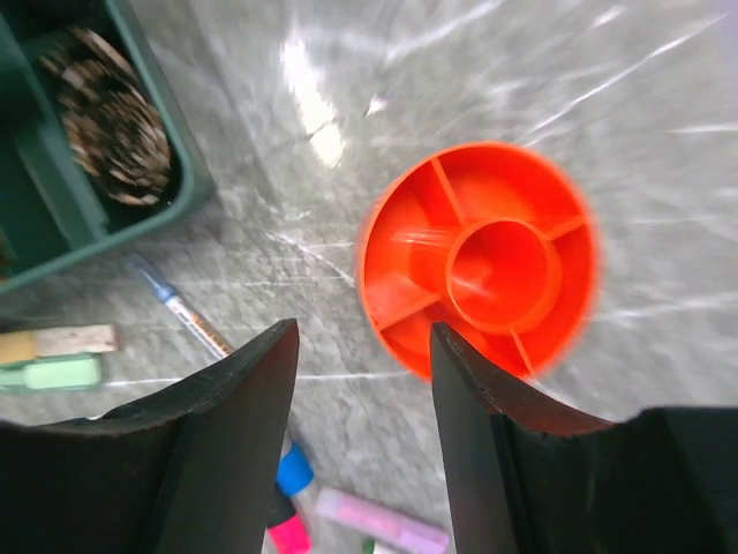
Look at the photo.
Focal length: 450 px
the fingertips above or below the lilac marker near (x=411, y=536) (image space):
Above.
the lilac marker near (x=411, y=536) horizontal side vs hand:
Right.
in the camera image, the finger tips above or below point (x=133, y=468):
Above.
